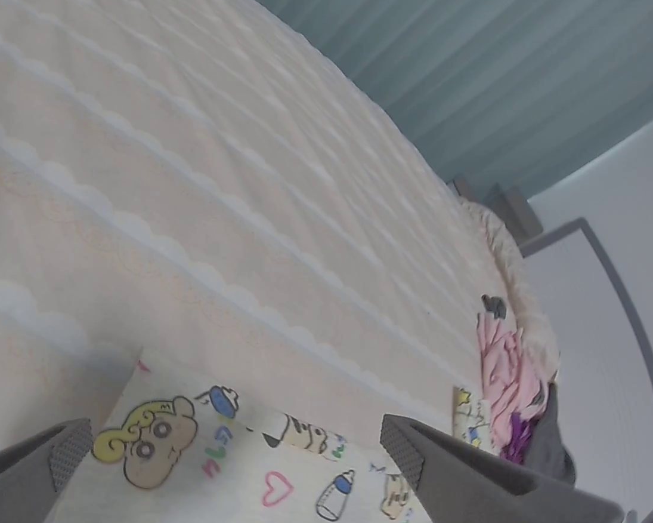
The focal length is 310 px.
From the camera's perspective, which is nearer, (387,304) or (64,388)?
(64,388)

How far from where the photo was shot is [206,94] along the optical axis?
0.29 metres

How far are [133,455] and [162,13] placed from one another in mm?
507

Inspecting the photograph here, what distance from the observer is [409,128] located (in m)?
1.37

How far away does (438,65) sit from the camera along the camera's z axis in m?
1.16

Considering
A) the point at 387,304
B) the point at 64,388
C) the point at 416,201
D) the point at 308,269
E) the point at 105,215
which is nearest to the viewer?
the point at 64,388

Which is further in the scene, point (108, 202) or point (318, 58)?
point (318, 58)

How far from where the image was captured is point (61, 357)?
100 millimetres

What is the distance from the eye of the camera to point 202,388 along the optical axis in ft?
0.47

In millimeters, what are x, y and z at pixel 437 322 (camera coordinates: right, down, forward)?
(164, 87, 455)

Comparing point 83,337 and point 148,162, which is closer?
point 83,337

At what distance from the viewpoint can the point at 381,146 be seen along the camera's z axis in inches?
27.53

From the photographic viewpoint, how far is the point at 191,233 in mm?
193

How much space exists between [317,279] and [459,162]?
1493mm

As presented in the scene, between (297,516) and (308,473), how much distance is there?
2.8 cm

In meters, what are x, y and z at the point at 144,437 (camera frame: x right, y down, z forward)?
(-0.078, 0.081, 0.110)

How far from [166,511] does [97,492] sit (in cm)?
3.4

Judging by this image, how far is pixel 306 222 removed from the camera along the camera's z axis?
308 millimetres

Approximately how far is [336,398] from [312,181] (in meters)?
0.24

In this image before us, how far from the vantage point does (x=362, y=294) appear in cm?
32.6

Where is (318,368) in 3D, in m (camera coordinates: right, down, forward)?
(-0.004, 0.079, 0.227)

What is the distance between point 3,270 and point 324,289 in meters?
0.24

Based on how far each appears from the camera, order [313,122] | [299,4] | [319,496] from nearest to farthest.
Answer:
[319,496] < [313,122] < [299,4]
